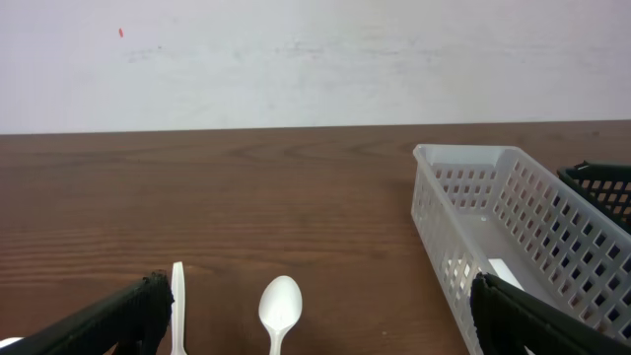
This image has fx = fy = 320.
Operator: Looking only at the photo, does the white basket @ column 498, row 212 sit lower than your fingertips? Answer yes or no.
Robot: no
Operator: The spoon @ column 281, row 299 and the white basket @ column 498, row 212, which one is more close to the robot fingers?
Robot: the spoon
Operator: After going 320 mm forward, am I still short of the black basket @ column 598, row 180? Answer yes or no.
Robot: no
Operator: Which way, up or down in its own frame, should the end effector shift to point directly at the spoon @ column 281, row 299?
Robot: down
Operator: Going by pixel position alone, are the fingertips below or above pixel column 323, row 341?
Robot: above
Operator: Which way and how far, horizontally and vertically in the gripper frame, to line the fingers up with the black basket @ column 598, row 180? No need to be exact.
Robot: right 316 mm, down 88 mm
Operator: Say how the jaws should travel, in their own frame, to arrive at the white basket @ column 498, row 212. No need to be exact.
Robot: right 214 mm, down 131 mm, forward 251 mm
